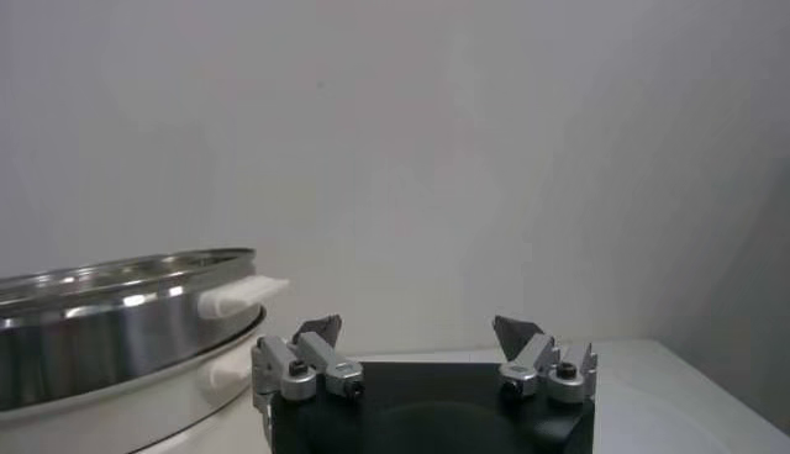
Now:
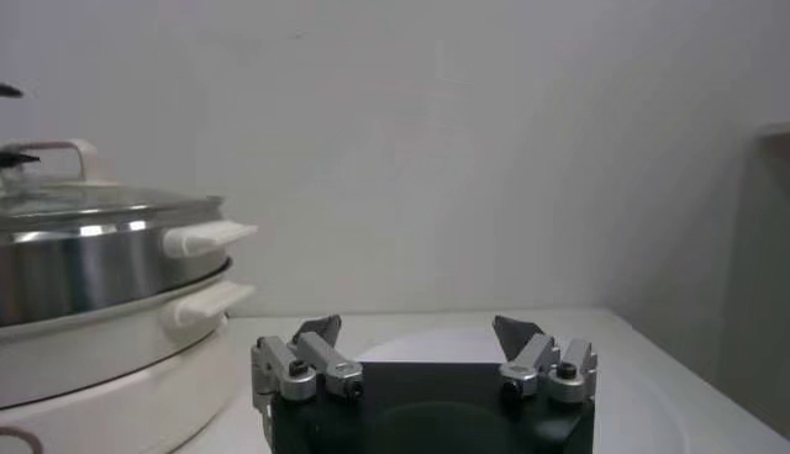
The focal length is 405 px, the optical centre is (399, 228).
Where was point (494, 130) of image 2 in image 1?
[518, 162]
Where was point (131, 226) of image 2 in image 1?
[170, 292]
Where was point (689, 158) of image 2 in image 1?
[729, 177]
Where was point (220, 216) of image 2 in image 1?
[252, 271]
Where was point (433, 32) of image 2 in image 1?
[451, 72]
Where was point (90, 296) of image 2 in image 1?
[134, 364]
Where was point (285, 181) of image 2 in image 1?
[315, 225]
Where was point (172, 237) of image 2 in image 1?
[206, 299]
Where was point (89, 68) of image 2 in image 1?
[133, 131]
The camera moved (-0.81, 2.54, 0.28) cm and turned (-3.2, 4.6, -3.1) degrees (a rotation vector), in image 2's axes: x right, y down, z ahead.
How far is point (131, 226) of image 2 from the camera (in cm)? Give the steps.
Same point in image 1: (170, 292)
Lens distortion: small
Without the rotation = (170, 292) rotated by (3.2, -4.6, 3.1) degrees = (124, 258)
Parallax in y = 258 - 226 = 32 px
Pixels from centre = 258 - 228 = 30 px
Depth = (focal length * move down - pixels from centre * move ahead) / parallax = (405 * 2.54 - 30 * 0.28) / 32 = (1028.7 - 8.4) / 32 = 1020.3 / 32 = 31.9 cm
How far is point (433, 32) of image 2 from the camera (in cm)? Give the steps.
Same point in image 1: (451, 72)
Lens distortion: small
Without the rotation = (451, 72) rotated by (3.2, -4.6, 3.1) degrees = (428, 49)
Parallax in y = 49 - 32 = 17 px
Pixels from centre = 49 - 228 = -179 px
Depth = (focal length * move down - pixels from centre * move ahead) / parallax = (405 * 2.54 - (-179) * 0.28) / 17 = (1028.7 - (-50.12)) / 17 = 1078.82 / 17 = 63.5 cm
